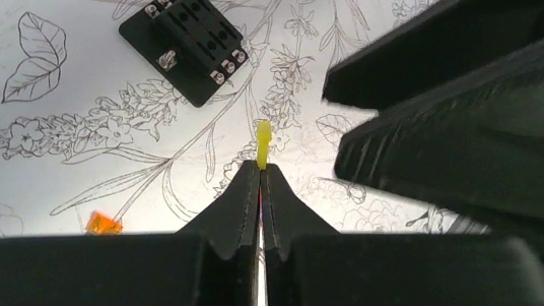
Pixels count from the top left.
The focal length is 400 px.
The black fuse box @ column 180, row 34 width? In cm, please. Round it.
8 cm

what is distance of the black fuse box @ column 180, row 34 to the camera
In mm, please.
299 mm

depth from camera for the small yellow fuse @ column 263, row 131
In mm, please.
148 mm

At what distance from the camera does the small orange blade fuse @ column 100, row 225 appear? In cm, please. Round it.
25 cm

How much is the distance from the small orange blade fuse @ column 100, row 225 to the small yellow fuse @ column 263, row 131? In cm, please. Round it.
16 cm

